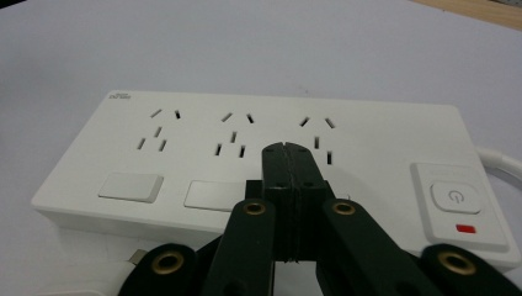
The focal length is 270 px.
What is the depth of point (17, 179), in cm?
16.7
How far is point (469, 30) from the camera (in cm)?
23.1
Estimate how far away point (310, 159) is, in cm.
9.0
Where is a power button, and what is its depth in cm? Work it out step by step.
Position in the image: (453, 196)
Opposite edges: (433, 196), (479, 199)
Size in pixels = √((479 − 433)² + (199 − 196)²) = 46 px
True size ≈ 1.8 cm
Depth = focal length × true size / size in pixels = 270 × 1.8 / 46 = 10.6 cm
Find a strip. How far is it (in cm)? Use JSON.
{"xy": [203, 153], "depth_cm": 13.8}
